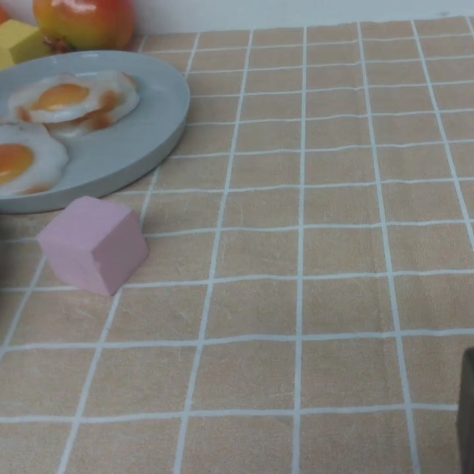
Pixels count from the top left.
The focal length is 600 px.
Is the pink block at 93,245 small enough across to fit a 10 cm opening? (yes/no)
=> Yes.
